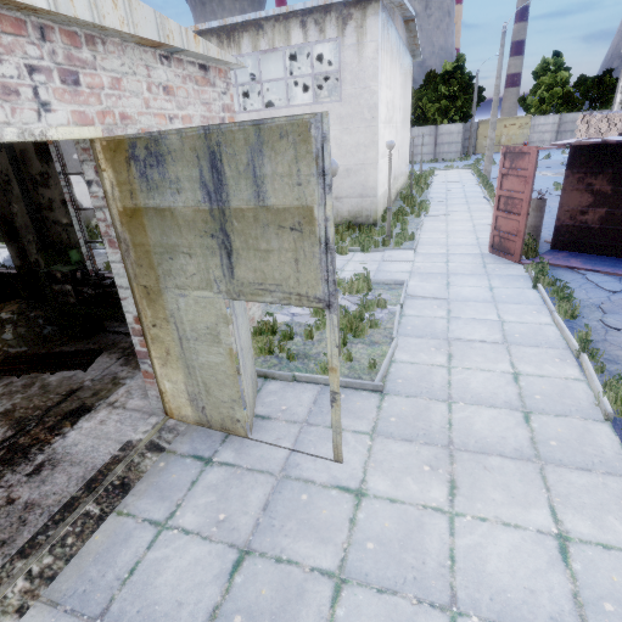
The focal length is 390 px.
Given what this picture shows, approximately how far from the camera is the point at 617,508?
4196 millimetres

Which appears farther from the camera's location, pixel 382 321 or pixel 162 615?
pixel 382 321

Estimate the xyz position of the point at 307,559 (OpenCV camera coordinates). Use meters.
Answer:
(-0.05, 2.47, 3.82)

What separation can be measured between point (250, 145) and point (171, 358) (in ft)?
9.88

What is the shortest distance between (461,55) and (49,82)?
60299 mm

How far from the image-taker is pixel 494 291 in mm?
9747

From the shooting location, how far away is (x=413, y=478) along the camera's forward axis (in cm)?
466

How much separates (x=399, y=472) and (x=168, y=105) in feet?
18.9

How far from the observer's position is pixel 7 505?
4450 millimetres

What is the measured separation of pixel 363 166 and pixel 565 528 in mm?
14628

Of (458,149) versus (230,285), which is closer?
(230,285)

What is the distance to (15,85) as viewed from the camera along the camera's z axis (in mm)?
3421

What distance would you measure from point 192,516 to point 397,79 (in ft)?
72.3

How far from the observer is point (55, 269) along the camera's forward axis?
8.11 metres

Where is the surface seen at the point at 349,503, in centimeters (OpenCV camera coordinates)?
(43, 219, 439)

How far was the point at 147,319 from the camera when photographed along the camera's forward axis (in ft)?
16.6

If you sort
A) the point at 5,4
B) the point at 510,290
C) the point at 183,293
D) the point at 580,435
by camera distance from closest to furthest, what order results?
1. the point at 5,4
2. the point at 183,293
3. the point at 580,435
4. the point at 510,290

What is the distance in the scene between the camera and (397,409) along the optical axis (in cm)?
585

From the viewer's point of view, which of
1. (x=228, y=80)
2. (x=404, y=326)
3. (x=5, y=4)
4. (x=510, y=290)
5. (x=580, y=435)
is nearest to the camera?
(x=5, y=4)

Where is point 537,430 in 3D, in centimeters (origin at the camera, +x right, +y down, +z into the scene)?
(301, 160, 531)

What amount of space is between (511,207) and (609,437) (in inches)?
305

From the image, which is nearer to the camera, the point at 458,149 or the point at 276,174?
the point at 276,174

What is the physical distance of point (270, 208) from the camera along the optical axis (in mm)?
3761
